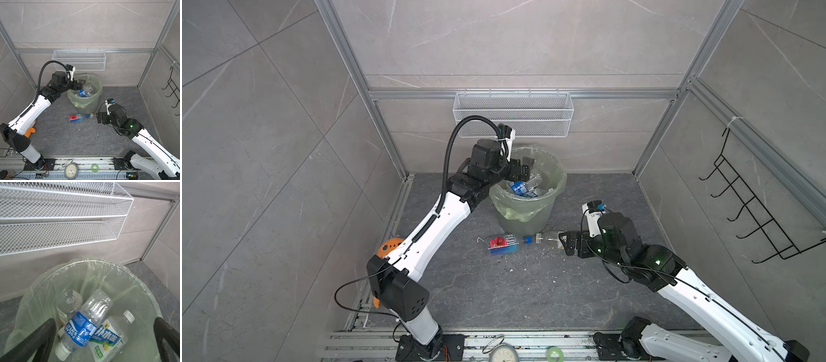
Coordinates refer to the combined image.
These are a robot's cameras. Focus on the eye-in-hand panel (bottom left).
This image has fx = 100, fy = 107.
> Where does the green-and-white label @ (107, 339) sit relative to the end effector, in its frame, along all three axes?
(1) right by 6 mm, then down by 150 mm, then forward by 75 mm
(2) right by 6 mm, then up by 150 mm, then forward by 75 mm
1
